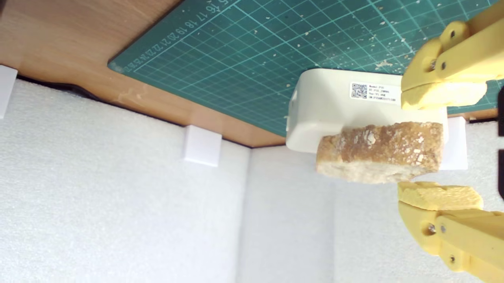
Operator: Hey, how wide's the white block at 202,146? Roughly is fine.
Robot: Around 0.07 m across.
